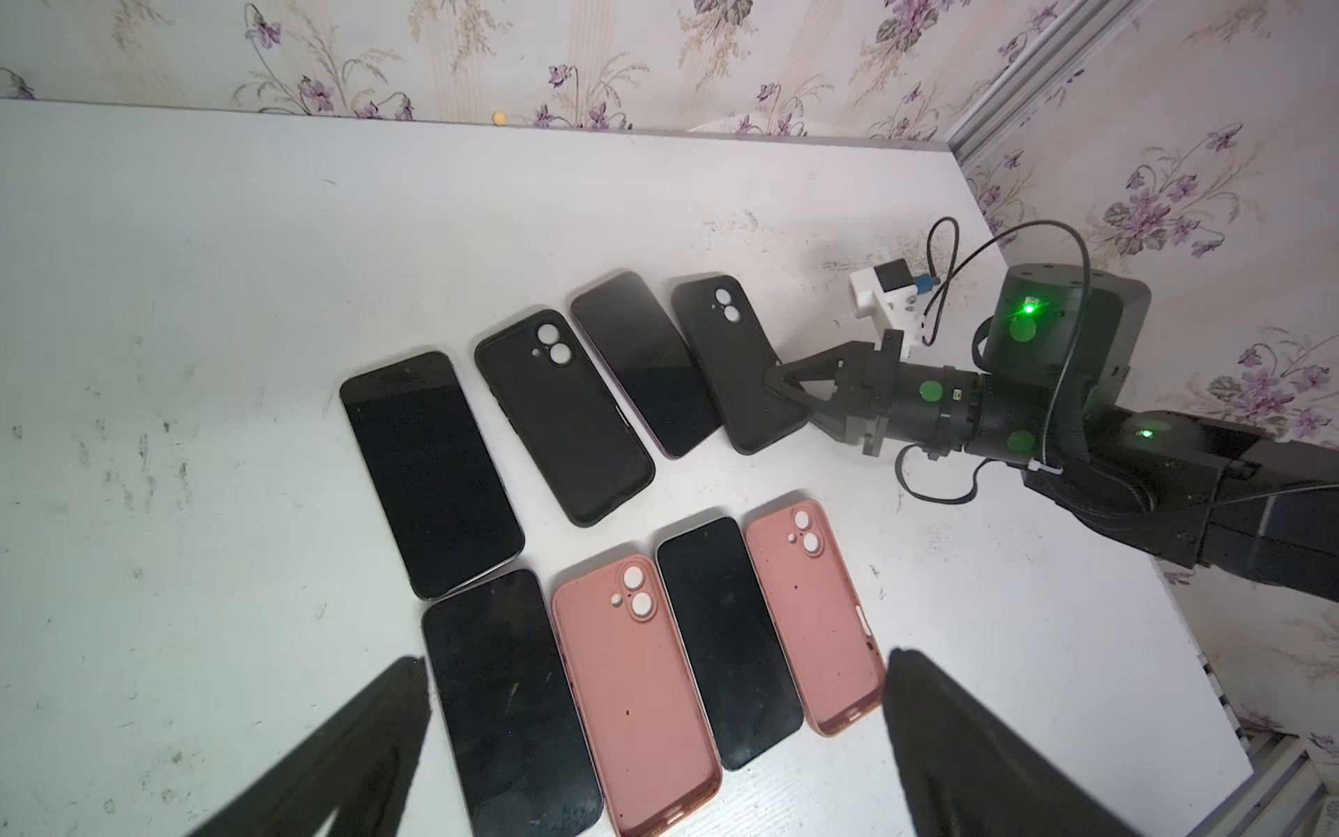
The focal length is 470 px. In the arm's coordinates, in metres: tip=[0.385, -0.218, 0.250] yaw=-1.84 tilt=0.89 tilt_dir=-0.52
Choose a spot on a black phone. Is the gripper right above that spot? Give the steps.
Black phone: at (504, 692)
Going straight down, the gripper lands at: (556, 638)
Offset right in the picture ~ -0.028 m
Offset up in the picture ~ -0.029 m
Picture right, in the arm's axes = (cos(yaw), sin(yaw)) = (cos(-1.84), sin(-1.84)) = (-0.266, -0.964)
Picture up, in the arm's axes = (-sin(yaw), cos(yaw)) = (0.964, -0.266)
Move = offset right * picture right + offset up * picture up = -0.028 * (-0.266, -0.964) + (-0.029) * (0.964, -0.266) = (-0.021, 0.035) m
Goal = tip + move = (0.385, -0.218) + (-0.021, 0.035) = (0.364, -0.183) m
Distance to move = sqrt((-0.021)**2 + 0.035**2) = 0.041 m
Lined up (within 0.02 m)? 0.041 >= 0.02, so no
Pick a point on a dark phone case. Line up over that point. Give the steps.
Dark phone case: at (560, 408)
Going straight down, the gripper lands at: (556, 638)
Offset right in the picture ~ -0.009 m
Offset up in the picture ~ 0.148 m
Picture right, in the arm's axes = (cos(yaw), sin(yaw)) = (cos(-1.84), sin(-1.84)) = (-0.266, -0.964)
Picture up, in the arm's axes = (-sin(yaw), cos(yaw)) = (0.964, -0.266)
Move = offset right * picture right + offset up * picture up = -0.009 * (-0.266, -0.964) + 0.148 * (0.964, -0.266) = (0.145, -0.031) m
Goal = tip + move = (0.385, -0.218) + (0.145, -0.031) = (0.530, -0.249) m
Distance to move = sqrt(0.145**2 + (-0.031)**2) = 0.148 m
Already lined up (within 0.02 m)? 0.148 >= 0.02, so no
